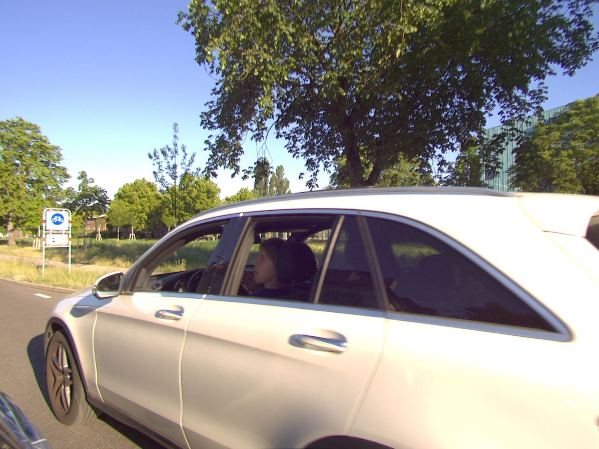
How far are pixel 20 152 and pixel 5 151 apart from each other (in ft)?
4.18

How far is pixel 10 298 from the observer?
849cm

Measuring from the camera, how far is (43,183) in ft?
116

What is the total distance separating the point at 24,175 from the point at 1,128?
4.54m

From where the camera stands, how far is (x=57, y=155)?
37.6 metres

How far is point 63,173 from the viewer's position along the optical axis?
123 ft

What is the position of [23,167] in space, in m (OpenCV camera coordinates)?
(-26.14, -5.28, 35.70)

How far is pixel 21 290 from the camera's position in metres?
9.57

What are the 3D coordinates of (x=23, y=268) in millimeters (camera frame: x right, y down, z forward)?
(-10627, 1649, 14506)

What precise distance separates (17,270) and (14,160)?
1214 inches

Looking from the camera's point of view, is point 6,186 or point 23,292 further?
point 6,186

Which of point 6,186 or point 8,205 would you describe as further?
point 6,186

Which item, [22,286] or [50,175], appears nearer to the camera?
[22,286]

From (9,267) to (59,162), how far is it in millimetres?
25885

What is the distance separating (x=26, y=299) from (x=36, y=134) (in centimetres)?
3644

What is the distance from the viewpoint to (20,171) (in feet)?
119

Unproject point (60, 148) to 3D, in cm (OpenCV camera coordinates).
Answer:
(-2439, -751, 3836)

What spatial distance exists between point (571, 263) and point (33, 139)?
4600 centimetres

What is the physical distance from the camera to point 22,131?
35.3m

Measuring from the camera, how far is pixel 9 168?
33.7 m

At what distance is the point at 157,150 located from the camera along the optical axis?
16.4m

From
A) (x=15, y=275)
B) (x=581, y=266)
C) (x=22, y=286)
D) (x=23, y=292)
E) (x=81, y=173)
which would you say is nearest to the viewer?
(x=581, y=266)

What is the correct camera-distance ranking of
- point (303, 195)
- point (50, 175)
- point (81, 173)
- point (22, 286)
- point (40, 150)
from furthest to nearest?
point (50, 175), point (40, 150), point (81, 173), point (22, 286), point (303, 195)
